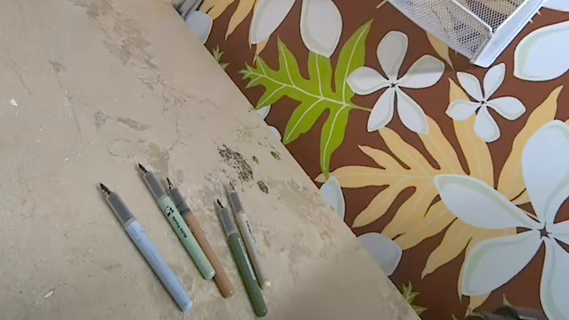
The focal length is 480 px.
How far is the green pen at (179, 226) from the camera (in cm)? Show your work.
Real size ~ 12.0 cm
Edges: (141, 164), (211, 278)
Apparent size = sqrt((211 - 141)**2 + (278 - 164)**2) = 134 px
Distance = focal length * real size / apparent size = 480 * 12.0 / 134 = 43.0 cm
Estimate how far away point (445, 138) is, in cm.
69.6
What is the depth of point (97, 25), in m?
0.61
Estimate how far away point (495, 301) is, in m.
0.67
